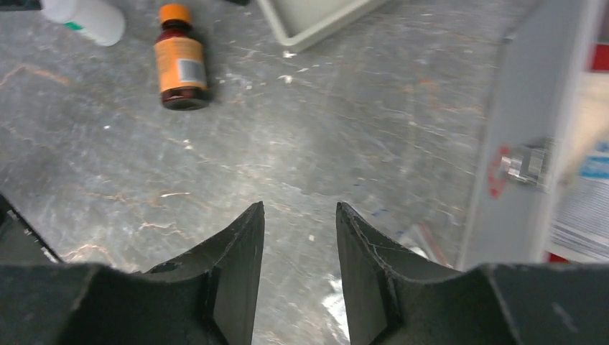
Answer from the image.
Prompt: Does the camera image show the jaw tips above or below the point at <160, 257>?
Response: Above

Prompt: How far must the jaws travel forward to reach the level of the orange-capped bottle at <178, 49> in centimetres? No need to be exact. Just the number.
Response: 19

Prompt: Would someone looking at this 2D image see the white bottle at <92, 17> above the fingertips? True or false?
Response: True

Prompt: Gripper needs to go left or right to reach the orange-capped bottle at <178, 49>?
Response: left

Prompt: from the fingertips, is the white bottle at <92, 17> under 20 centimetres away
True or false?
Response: False

